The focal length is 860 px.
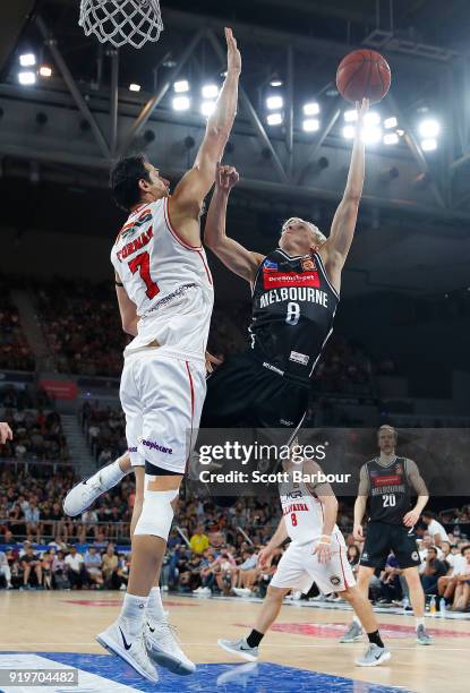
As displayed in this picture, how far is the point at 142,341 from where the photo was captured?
4.27 meters

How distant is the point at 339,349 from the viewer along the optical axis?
32.9m

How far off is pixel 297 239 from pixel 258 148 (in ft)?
51.6

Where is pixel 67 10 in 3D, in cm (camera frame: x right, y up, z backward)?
(-373, 748, -1912)

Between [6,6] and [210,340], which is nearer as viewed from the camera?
[6,6]

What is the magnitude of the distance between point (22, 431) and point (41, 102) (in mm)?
9837

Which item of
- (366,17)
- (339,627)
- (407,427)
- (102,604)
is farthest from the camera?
(407,427)

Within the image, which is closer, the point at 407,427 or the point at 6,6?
the point at 6,6

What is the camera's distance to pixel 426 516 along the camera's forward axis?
17.3 meters

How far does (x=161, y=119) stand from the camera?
19734 mm

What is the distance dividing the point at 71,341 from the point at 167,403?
1014 inches

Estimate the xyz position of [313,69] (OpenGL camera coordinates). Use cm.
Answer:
(198, 701, -2173)

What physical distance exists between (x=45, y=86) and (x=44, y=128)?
3.71ft

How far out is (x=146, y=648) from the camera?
4.13 m

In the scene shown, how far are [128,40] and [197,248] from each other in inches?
163

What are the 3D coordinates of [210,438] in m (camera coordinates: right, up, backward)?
(-0.14, -0.51, -4.75)

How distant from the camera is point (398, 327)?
107 feet

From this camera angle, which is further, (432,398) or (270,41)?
(432,398)

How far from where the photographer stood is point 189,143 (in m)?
19.4

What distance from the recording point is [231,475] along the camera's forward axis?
493 cm

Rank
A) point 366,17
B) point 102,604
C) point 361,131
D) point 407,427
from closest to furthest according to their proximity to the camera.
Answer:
point 361,131, point 102,604, point 366,17, point 407,427

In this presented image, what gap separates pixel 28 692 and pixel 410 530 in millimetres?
5583

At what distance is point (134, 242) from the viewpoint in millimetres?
4320
